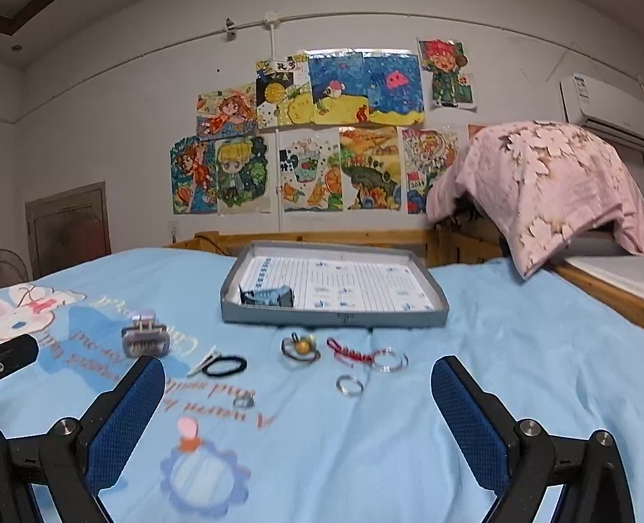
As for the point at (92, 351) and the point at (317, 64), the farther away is the point at (317, 64).
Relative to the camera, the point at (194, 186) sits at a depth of 1.4 metres.
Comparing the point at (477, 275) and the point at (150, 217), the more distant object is the point at (150, 217).
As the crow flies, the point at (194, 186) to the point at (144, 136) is 0.4 metres.
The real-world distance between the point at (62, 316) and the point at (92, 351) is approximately 0.1 metres.
